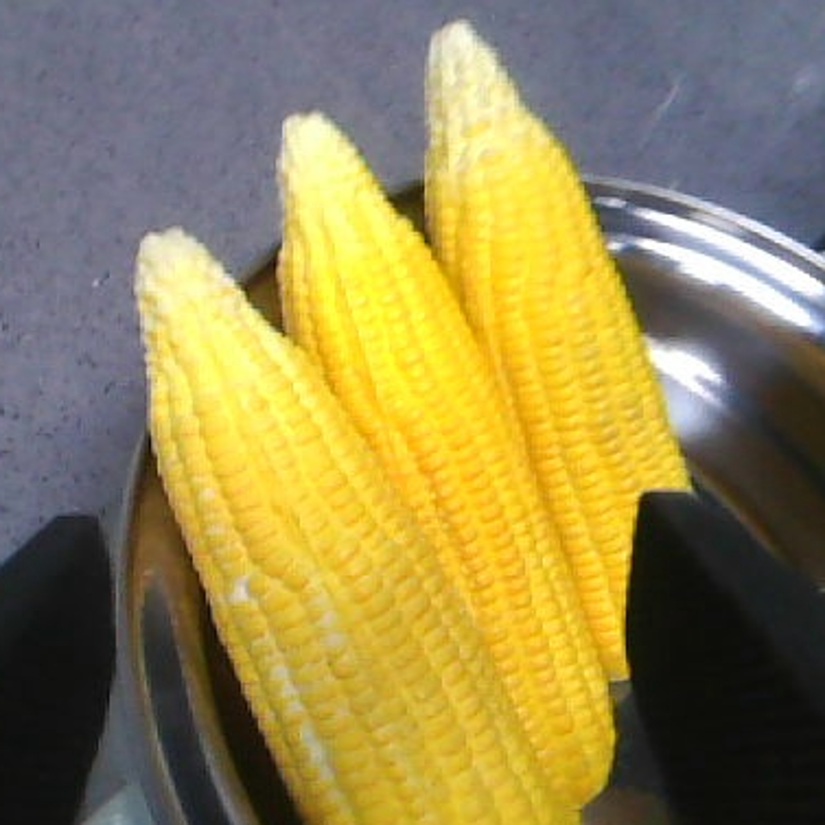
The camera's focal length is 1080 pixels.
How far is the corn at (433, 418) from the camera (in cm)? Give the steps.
Physical size ≈ 16.2 cm
Edges: (280, 157), (612, 721)
Size in pixels = sqrt((612 - 280)^2 + (721 - 157)^2) = 654 px
Depth = focal length * physical size / size in pixels = 1080 * 16.2 / 654 = 26.8 cm
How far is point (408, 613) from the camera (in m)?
0.217
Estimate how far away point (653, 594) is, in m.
0.109
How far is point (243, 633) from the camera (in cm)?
21.7
